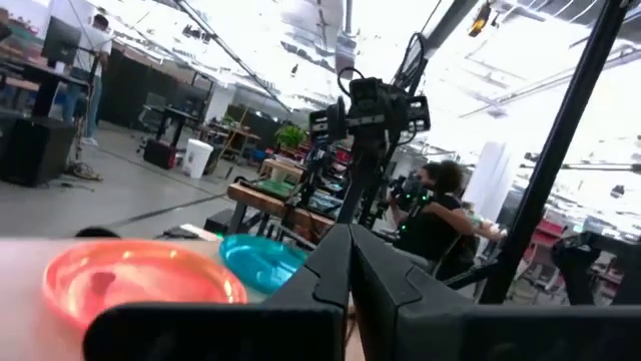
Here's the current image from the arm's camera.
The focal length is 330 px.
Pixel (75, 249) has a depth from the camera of 0.286 m.
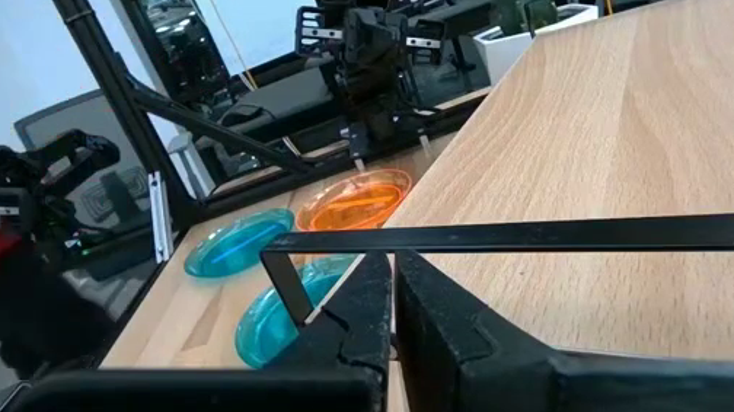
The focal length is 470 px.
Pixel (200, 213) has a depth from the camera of 0.802 m.
